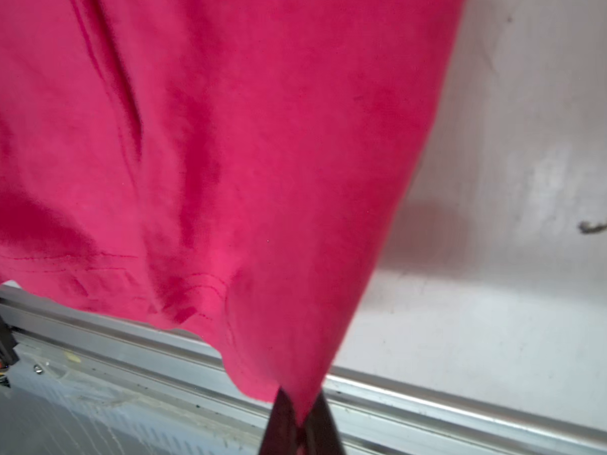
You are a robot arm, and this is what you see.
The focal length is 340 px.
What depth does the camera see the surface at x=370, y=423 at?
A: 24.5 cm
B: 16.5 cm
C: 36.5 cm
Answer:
B
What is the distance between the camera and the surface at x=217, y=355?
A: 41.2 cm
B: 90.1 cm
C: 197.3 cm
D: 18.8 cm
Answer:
D
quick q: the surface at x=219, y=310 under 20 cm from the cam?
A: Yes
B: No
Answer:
A
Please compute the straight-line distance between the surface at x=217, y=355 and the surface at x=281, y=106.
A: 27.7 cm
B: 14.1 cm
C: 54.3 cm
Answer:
B
